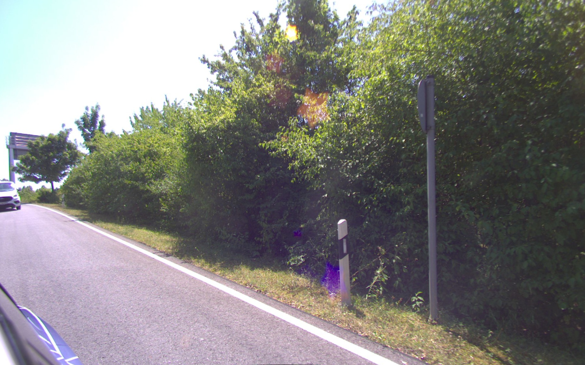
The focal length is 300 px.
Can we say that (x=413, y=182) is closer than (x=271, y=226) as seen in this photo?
Yes

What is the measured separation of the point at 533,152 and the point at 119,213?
15.1 metres

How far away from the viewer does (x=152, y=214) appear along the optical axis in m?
13.6

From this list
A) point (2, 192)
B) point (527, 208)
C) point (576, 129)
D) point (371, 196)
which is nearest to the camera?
point (576, 129)

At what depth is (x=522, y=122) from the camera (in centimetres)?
354

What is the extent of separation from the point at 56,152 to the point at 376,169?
126 ft

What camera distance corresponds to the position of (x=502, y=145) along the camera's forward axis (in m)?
3.71

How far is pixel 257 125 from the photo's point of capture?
7659mm

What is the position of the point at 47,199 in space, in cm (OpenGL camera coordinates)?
(-2479, -186, -3141)

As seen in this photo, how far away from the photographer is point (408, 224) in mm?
4408

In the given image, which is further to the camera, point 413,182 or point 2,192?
point 2,192

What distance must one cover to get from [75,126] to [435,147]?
29734 mm

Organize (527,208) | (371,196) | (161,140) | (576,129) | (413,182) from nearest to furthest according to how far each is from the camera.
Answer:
(576,129), (527,208), (413,182), (371,196), (161,140)

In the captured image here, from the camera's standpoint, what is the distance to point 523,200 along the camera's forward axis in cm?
371

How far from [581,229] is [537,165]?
0.75 m

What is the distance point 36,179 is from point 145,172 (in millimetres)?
27833

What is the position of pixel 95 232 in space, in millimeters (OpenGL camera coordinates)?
(-6059, -1576, -9592)

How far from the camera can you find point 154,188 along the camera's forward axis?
11.6m

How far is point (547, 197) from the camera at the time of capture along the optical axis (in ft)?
11.1

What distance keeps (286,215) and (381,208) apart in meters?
3.46

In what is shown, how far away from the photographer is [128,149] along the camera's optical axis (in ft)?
46.2

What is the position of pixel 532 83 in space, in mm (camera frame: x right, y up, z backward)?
(2734, 1066, -3395)

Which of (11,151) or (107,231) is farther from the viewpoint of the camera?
(11,151)
